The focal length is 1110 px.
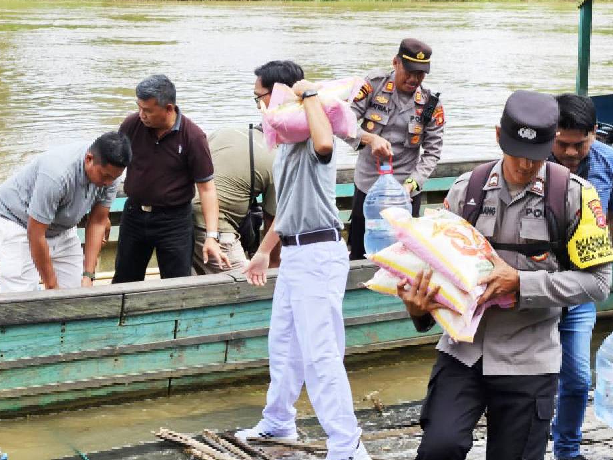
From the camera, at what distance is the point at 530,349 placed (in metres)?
3.33

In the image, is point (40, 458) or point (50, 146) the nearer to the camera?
point (40, 458)

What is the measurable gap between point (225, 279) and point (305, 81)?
172 cm

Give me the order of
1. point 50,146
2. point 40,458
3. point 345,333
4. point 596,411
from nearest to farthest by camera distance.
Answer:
point 596,411 → point 40,458 → point 345,333 → point 50,146

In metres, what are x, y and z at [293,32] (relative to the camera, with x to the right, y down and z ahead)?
(-0.36, -5.33, 30.07)

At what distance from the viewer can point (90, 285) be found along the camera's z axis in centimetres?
585

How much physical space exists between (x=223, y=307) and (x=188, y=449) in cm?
108

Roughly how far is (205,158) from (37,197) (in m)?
0.90

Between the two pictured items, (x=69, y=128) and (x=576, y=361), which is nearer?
(x=576, y=361)

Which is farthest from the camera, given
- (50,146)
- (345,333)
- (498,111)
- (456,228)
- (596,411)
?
(498,111)

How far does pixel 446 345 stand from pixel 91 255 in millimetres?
2933

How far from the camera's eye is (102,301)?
5.69 meters

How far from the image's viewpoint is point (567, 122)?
13.6 feet

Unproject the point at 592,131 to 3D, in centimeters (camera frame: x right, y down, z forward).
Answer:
(109, -37, 422)

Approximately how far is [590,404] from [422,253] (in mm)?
2514

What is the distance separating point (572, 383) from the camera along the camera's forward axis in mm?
4307

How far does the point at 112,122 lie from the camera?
17.4m

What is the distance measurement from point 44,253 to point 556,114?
2987 mm

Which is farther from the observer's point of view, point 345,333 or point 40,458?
point 345,333

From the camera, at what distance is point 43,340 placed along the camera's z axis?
5.62 m

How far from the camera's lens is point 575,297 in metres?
3.27

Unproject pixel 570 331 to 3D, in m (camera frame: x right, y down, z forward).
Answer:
(1.02, 0.40, 4.31)

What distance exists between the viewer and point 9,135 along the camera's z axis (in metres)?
16.5
